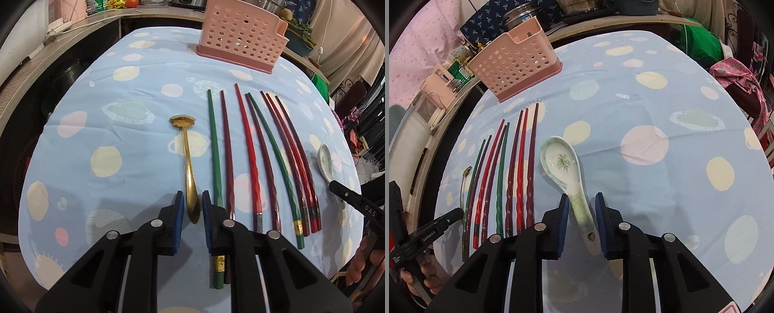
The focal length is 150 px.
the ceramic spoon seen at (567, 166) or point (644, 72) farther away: Point (644, 72).
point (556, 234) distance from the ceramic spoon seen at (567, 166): 7.9 centimetres.
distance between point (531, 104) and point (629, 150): 19.7 centimetres.
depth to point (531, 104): 24.4 centimetres.
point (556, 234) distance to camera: 7.5 centimetres.
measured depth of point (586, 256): 10.7 centimetres.
